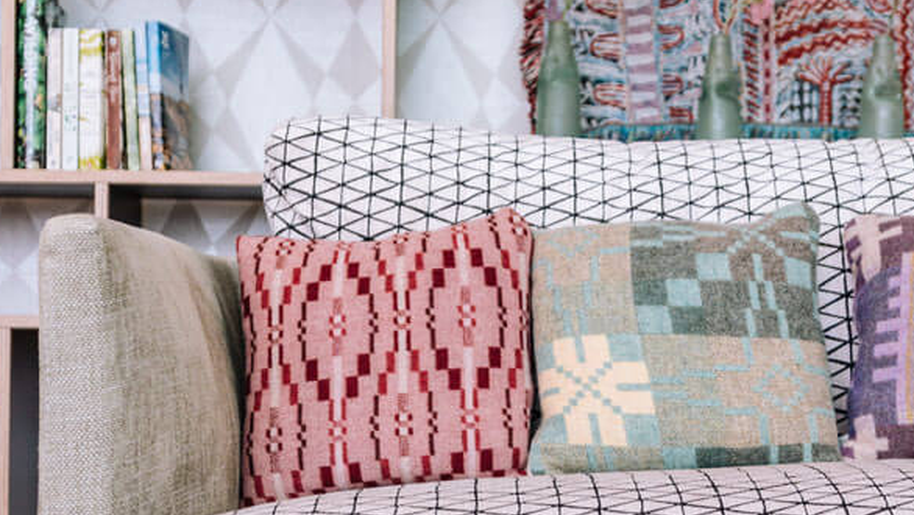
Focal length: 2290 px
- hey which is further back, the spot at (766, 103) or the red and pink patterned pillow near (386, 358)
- the spot at (766, 103)
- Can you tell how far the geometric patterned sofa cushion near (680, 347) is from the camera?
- roughly 2.6 metres
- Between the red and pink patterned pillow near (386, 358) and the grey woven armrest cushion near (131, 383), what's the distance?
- roughly 0.4 metres
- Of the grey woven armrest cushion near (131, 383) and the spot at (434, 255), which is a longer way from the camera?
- the spot at (434, 255)
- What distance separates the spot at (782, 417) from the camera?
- roughly 2.6 metres
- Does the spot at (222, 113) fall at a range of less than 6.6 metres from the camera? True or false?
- true
